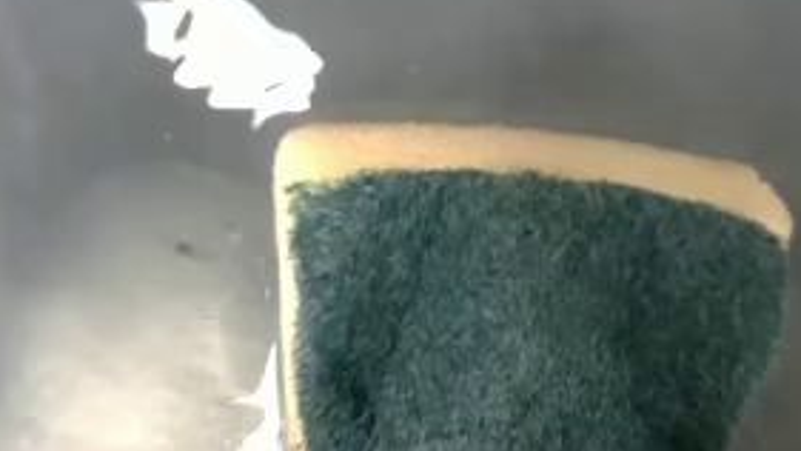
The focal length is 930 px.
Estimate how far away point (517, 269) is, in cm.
8.5
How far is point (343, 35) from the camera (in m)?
0.111
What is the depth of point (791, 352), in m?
0.116
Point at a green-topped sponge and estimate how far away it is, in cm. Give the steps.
Pixel: (523, 398)
Endpoints: (284, 416), (734, 430)
Apparent size = sqrt((734 - 284)^2 + (430 - 416)^2) = 450 px
Physical size: about 4.3 cm
Distance from the camera = focal length * physical size / apparent size = 930 * 4.3 / 450 = 8.9 cm
